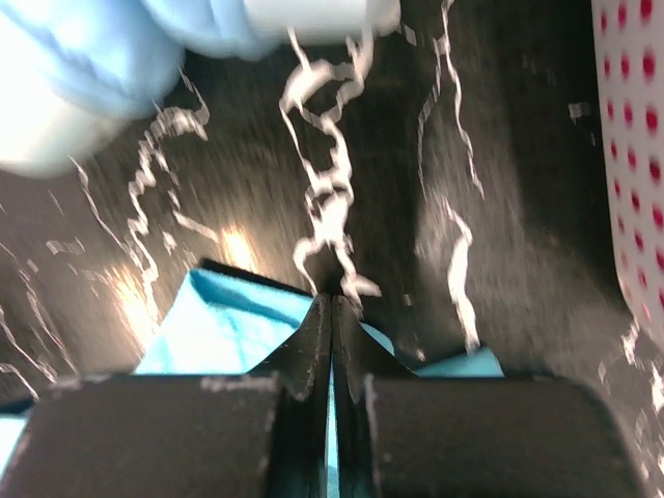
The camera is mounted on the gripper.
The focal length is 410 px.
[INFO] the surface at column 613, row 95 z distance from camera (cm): 10.5
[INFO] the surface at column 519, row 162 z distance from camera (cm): 13.3
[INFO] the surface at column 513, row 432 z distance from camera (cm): 3.1
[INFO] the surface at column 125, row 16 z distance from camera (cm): 6.7
